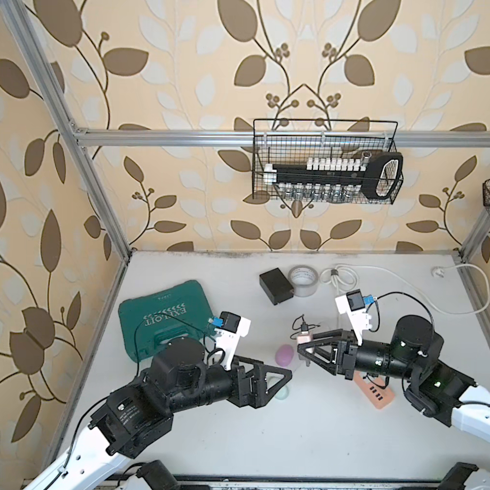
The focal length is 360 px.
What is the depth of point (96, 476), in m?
0.44
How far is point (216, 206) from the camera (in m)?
1.12
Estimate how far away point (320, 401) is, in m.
0.91
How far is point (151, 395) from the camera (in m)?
0.51
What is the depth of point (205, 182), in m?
1.05
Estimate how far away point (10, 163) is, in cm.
74.9
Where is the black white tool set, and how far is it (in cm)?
(380, 176), 84.9 cm
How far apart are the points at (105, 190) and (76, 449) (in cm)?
84.5
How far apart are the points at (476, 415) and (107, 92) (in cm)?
102.4
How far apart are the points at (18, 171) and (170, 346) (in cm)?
59.3
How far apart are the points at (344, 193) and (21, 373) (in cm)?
84.8
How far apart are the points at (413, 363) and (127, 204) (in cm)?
95.5
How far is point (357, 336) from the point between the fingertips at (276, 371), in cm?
15.9
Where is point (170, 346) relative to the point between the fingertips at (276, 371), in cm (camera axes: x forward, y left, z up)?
-15.1, 14.7, 6.9
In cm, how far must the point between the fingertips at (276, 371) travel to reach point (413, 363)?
23.4
